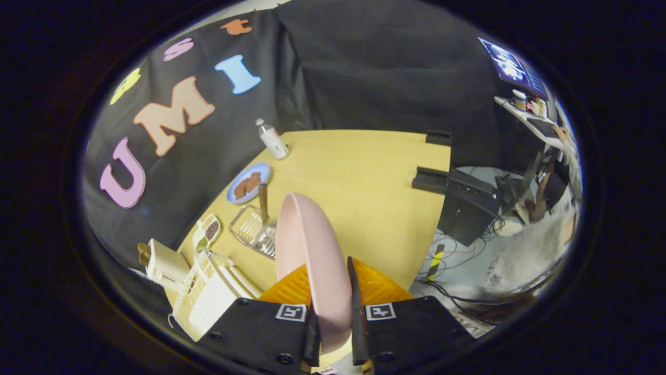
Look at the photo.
[INFO] closer to viewer the spot at pixel (227, 178) vs the spot at pixel (399, 177): spot at pixel (399, 177)
[INFO] the spot at pixel (335, 81) distance from viewpoint (metres): 0.854
[INFO] which farther the spot at pixel (350, 139) vs the spot at pixel (389, 105): spot at pixel (389, 105)
[INFO] viewer distance to the spot at pixel (320, 186) (metres): 0.473
[INFO] the spot at pixel (318, 288) depth from viewpoint (metres): 0.078
[INFO] dist the spot at pixel (227, 178) to the spot at pixel (335, 81) (metres): 0.933
